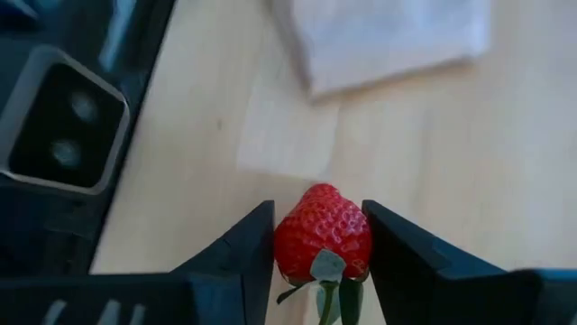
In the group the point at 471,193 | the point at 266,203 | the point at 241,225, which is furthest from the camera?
the point at 471,193

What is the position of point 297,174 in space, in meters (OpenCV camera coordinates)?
(0.003, 0.005, 0.124)

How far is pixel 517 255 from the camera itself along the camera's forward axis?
0.385ft

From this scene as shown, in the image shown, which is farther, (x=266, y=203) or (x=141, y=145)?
(x=141, y=145)

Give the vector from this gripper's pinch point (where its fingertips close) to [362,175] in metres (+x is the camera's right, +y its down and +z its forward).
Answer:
(0.020, -0.013, 0.015)

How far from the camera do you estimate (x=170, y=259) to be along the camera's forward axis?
0.384ft

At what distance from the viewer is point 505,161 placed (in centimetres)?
12.6

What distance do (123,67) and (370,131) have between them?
0.112 m

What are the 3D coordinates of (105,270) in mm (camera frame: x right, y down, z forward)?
(-75, 43, 116)

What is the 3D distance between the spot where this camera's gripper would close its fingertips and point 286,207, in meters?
0.017

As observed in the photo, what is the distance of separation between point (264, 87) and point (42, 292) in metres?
0.111

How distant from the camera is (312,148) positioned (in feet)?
0.416

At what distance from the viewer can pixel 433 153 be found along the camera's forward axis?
0.126 m

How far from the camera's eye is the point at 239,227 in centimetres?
8.1

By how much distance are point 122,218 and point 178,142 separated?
0.129 feet

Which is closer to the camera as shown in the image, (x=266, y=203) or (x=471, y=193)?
(x=266, y=203)

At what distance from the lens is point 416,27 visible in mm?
130

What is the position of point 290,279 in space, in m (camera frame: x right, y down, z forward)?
(0.000, 0.035, 0.089)

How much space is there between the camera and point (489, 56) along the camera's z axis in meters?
0.136

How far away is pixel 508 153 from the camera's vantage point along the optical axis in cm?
12.6

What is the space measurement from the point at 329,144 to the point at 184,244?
0.073 meters

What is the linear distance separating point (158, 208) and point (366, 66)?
4.22 inches

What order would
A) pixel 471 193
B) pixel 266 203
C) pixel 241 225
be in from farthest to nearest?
1. pixel 471 193
2. pixel 266 203
3. pixel 241 225

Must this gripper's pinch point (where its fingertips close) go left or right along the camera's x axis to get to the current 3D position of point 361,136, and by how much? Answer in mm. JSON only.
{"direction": "right", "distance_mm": 21}

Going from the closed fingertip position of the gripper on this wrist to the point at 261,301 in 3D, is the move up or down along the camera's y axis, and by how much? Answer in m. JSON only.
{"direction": "down", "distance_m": 0.018}

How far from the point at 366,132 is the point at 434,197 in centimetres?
3.9

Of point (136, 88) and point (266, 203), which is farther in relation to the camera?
point (136, 88)
